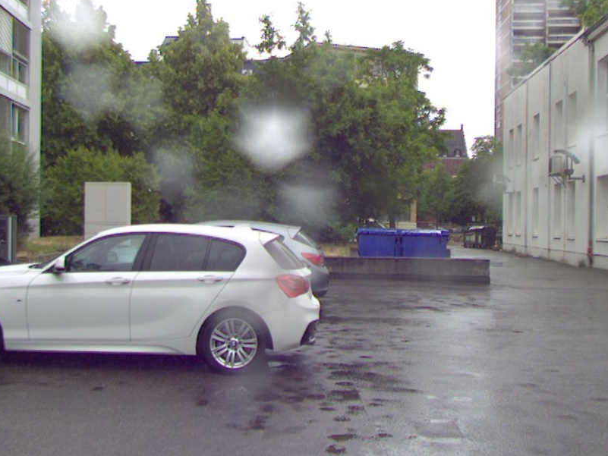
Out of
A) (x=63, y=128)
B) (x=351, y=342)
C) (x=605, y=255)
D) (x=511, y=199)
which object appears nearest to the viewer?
(x=351, y=342)

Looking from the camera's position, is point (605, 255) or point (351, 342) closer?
point (351, 342)

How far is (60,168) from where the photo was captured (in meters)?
27.0

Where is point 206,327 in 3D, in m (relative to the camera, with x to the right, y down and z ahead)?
(-0.99, 0.97, 7.58)

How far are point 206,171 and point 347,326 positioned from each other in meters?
18.1

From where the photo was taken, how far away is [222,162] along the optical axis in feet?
87.3

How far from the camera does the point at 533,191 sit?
37836 mm

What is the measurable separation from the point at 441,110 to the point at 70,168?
3661 centimetres

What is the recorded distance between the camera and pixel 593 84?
2885cm

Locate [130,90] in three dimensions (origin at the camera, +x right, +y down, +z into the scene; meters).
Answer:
(-9.74, -7.40, 41.82)

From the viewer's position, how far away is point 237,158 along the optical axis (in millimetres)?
26010

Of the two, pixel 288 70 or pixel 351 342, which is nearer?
pixel 351 342

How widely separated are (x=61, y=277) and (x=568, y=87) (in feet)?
93.9

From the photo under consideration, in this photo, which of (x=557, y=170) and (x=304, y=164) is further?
(x=557, y=170)

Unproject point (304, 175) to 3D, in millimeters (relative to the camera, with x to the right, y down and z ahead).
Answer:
(-22, -1790, 26743)

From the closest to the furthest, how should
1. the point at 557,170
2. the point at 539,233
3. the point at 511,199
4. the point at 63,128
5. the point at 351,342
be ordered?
the point at 351,342 → the point at 557,170 → the point at 539,233 → the point at 63,128 → the point at 511,199

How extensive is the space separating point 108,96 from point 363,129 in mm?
16917

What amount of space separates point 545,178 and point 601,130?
24.7 feet

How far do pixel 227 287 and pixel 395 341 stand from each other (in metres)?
2.90

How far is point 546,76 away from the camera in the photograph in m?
35.5

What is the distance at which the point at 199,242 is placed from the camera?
24.7 ft

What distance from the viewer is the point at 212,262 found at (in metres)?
7.48

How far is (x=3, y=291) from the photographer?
738cm
